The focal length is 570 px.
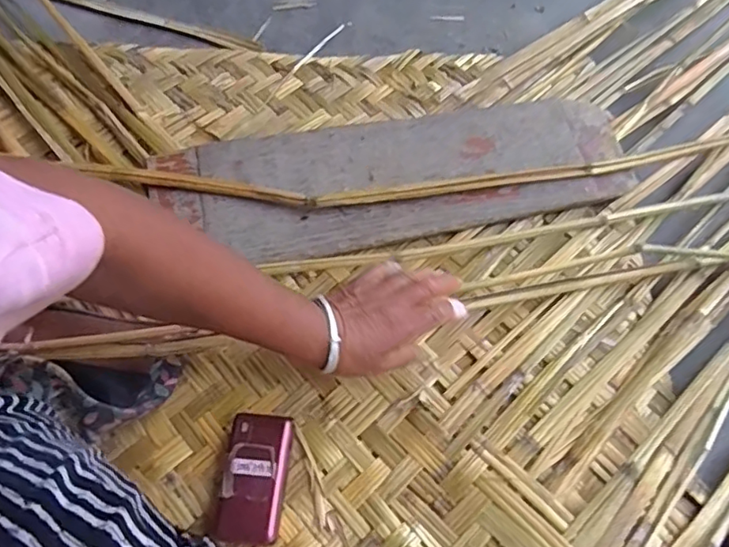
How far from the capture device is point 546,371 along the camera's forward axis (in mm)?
587

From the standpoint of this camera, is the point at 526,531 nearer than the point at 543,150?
Yes

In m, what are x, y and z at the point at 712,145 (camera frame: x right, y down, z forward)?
(0.431, -0.159, 0.709)

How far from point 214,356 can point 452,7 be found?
2.143ft

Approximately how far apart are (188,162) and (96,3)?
0.396 metres

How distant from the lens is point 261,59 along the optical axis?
794 mm

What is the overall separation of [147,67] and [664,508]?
0.802m

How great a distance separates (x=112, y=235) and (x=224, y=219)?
32.8cm

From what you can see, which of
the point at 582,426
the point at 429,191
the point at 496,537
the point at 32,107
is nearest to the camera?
the point at 496,537

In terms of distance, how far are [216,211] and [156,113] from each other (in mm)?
193

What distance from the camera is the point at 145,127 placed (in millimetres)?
735

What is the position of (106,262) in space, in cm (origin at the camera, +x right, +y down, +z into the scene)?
(-14.8, -0.7, 32.7)

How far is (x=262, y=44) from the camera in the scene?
33.13 inches

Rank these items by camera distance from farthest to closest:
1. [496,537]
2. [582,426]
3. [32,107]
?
[32,107], [582,426], [496,537]

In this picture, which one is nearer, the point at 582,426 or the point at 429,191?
the point at 582,426

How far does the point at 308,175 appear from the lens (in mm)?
678

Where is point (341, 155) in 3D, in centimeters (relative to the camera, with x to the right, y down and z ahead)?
(-2.7, -14.2, 68.6)

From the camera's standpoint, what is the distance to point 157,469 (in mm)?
539

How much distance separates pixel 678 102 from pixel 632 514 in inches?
21.94

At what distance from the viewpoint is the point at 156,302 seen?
1.213 feet

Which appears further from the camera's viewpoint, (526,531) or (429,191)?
(429,191)

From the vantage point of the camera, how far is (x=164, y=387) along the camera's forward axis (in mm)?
566

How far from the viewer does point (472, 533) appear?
0.510 metres
